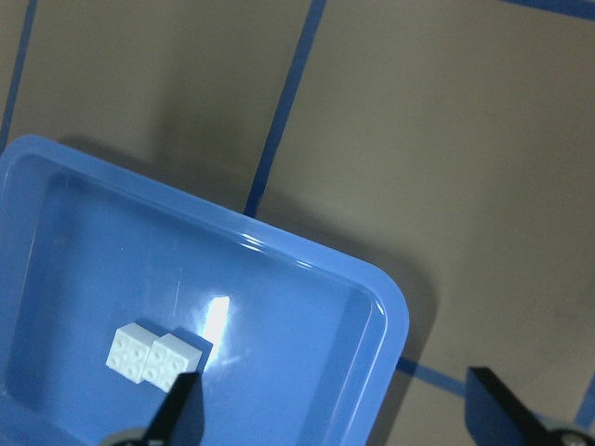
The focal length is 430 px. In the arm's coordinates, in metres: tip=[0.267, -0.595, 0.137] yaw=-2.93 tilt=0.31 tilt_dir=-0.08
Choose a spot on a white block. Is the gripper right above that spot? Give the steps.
White block: at (133, 341)
Where the gripper would land: (373, 313)
Offset right in the image ≈ -0.179 m
Offset up in the image ≈ -0.029 m
Image right, in the arm's axes = (cos(yaw), sin(yaw)) = (cos(-2.93), sin(-2.93)) = (-0.978, -0.210)
Image up, in the arm's axes = (-sin(yaw), cos(yaw)) = (0.210, -0.978)
Move = offset right · image right + offset up · image up = -0.179 · (-0.978, -0.210) + (-0.029) · (0.210, -0.978) = (0.169, 0.066) m
Goal = tip + move = (0.267, -0.595) + (0.169, 0.066) = (0.436, -0.529) m
Distance to move = √(0.169² + 0.066²) = 0.181 m
Lined up (within 0.02 m)? 0.181 ≥ 0.02, so no
